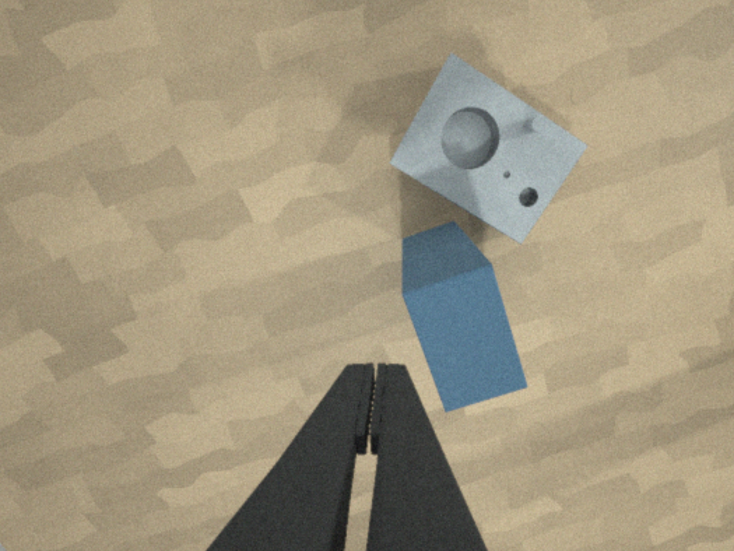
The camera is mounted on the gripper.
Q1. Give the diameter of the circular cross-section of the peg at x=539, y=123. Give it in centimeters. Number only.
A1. 0.8

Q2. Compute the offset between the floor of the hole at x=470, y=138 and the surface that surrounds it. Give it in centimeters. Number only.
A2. 2.4

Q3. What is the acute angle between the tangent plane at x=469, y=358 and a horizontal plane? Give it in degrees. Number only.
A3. 0

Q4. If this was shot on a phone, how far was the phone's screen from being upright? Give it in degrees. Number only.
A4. 74

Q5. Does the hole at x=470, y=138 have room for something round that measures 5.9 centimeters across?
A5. no

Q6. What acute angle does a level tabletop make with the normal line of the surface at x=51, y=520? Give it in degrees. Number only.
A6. 90

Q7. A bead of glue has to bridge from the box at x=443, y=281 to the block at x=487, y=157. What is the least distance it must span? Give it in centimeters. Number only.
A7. 1.1

